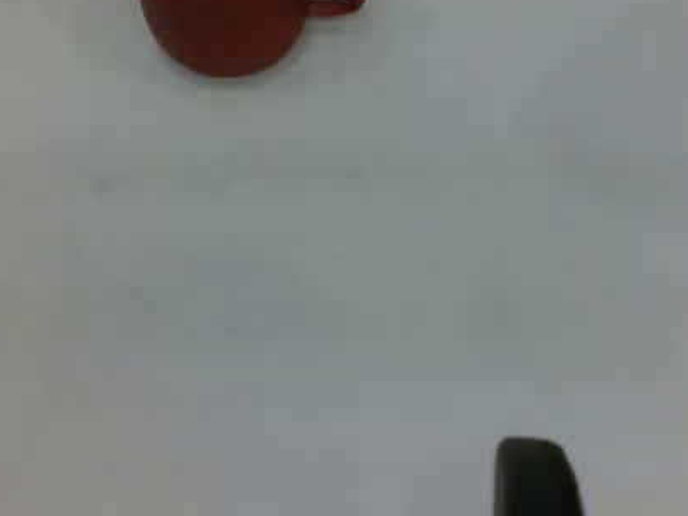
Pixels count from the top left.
- Find the depth of the point at x=149, y=442.
- 49.6 cm
- what depth is the point at x=275, y=191 at
- 56.0 cm
- How far back from the lens is the point at x=461, y=16?
- 61.3 cm
- The point at x=461, y=16 is how far from the point at x=393, y=159?
- 11.0 cm
